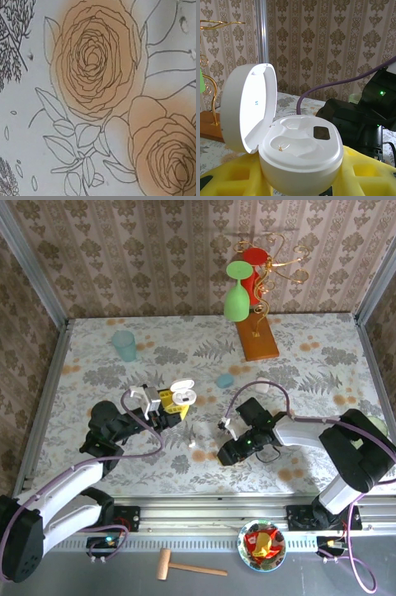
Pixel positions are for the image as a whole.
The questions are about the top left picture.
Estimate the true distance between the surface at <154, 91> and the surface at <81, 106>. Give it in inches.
About 1.2 in apart.
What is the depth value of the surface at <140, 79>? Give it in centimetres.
About 10.8 cm from the camera.
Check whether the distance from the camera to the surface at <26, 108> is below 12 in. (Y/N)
Y
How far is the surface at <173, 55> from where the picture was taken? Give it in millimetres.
Maybe 100 mm.
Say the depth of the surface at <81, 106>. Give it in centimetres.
Its depth is about 12.6 cm.
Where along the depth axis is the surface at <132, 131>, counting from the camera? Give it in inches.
4.3 in, roughly.
